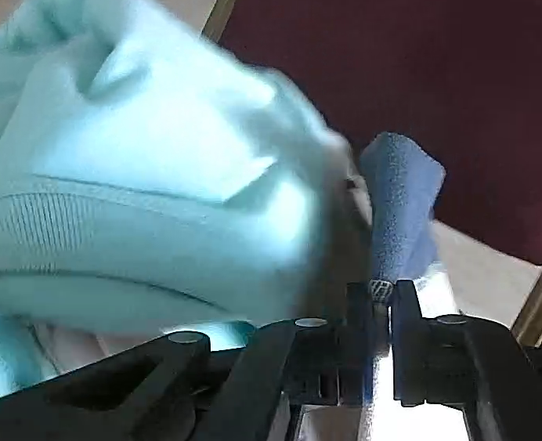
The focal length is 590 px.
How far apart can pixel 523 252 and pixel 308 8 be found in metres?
0.240

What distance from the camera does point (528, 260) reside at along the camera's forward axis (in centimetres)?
36.2

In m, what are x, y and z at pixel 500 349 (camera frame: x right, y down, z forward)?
(0.037, 0.022, 0.089)

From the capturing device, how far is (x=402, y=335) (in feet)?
0.359

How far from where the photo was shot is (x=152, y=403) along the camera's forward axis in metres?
0.080

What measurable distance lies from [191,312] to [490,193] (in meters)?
0.267

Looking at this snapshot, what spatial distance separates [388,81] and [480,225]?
0.120 meters

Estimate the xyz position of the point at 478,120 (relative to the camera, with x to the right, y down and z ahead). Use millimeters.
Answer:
(136, -66, 364)

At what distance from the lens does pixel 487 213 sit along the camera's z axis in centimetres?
37.3

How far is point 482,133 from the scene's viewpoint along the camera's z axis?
36.4 centimetres

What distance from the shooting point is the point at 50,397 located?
3.20 inches

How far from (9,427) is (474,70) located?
1.171 ft

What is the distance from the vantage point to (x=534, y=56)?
33.3 cm

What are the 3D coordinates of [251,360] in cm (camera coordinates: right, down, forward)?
(-0.4, 2.3, 9.3)

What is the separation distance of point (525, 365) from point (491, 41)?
1.041 feet

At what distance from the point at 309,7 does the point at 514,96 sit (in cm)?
17.2

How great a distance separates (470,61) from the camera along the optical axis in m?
0.359

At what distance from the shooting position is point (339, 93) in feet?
1.381
